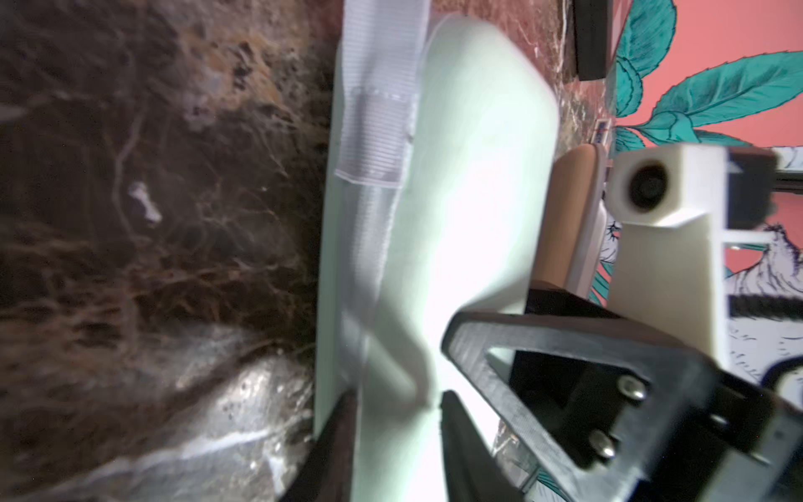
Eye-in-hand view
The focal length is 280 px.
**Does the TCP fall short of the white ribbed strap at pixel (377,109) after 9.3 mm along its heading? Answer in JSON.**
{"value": true}

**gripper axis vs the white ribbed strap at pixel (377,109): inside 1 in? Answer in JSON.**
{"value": false}

